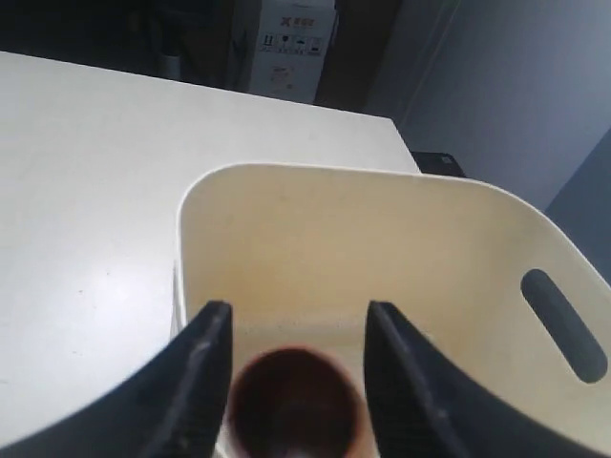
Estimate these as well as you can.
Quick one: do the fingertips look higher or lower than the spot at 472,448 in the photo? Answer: higher
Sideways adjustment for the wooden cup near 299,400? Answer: 1 millimetre left
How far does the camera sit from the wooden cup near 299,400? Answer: 313 millimetres
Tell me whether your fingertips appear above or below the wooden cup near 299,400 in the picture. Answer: above
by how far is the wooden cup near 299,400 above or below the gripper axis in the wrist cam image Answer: 156 millimetres down
